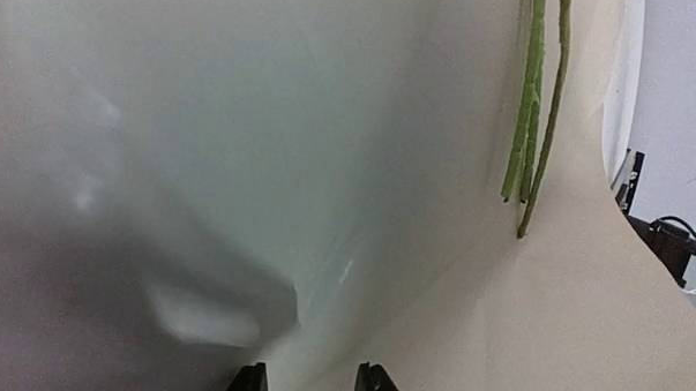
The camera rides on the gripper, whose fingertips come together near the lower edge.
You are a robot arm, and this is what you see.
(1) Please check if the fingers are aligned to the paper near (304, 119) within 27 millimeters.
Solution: No.
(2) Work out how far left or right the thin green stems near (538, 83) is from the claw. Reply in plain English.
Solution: 104 millimeters to the right to line up with the thin green stems near (538, 83).
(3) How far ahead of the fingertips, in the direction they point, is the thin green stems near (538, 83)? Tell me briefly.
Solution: It's 105 millimeters.
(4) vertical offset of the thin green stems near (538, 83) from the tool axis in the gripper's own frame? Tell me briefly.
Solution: Target offset 59 millimeters up.
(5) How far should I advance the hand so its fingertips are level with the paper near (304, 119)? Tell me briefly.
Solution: 19 millimeters from the fingertips.
